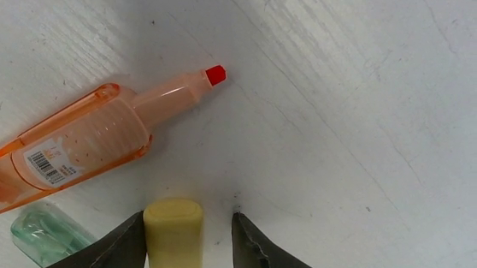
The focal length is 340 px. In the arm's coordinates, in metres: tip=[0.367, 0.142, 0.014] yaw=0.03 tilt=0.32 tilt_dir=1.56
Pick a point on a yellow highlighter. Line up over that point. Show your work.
Yellow highlighter: at (173, 221)
Going straight down, the gripper lands at: (189, 218)
Offset right in the image ~ -0.006 m
Offset up in the image ~ 0.011 m
Image right, in the arm's axes = (cos(yaw), sin(yaw)) = (cos(0.03), sin(0.03)) = (1.000, 0.030)
Image up, in the arm's axes = (-sin(yaw), cos(yaw)) = (-0.030, 1.000)
Move = offset right * image right + offset up * image up = -0.006 * (1.000, 0.030) + 0.011 * (-0.030, 1.000) = (-0.006, 0.011) m
New position = tip + move = (0.367, 0.142) + (-0.006, 0.011) = (0.361, 0.153) m
Length of the move = sqrt((-0.006)**2 + 0.011**2) = 0.013 m
Lined up before moving (within 0.02 m)? 0.013 < 0.02, so yes
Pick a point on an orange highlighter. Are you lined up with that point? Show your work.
Orange highlighter: at (99, 133)
Going straight down, the gripper lands at: (189, 218)
Offset right in the image ~ -0.029 m
Offset up in the image ~ 0.048 m
Image right, in the arm's axes = (cos(yaw), sin(yaw)) = (cos(0.03), sin(0.03)) = (1.000, 0.030)
Image up, in the arm's axes = (-sin(yaw), cos(yaw)) = (-0.030, 1.000)
Move = offset right * image right + offset up * image up = -0.029 * (1.000, 0.030) + 0.048 * (-0.030, 1.000) = (-0.030, 0.047) m
New position = tip + move = (0.367, 0.142) + (-0.030, 0.047) = (0.337, 0.189) m
Length of the move = sqrt((-0.030)**2 + 0.047**2) = 0.056 m
Lined up (within 0.02 m)? 0.056 >= 0.02, so no
